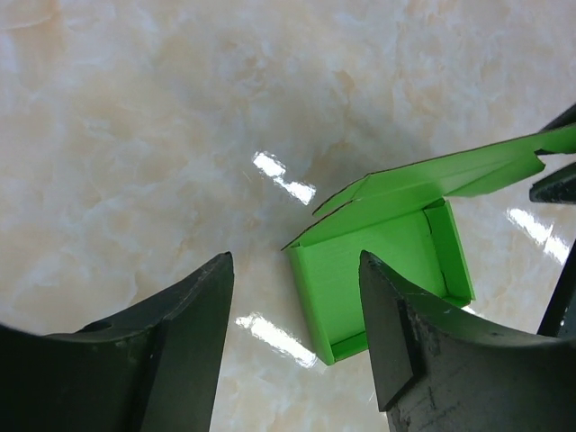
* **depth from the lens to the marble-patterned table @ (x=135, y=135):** 22.6 cm
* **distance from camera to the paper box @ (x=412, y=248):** 28.4 cm
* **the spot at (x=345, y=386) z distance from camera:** 25.7 cm
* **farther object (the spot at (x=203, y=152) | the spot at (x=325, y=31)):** the spot at (x=325, y=31)
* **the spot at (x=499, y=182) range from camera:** 24.2 cm
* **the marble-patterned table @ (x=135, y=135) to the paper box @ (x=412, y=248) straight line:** 22.1 cm
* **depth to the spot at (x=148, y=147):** 22.7 cm
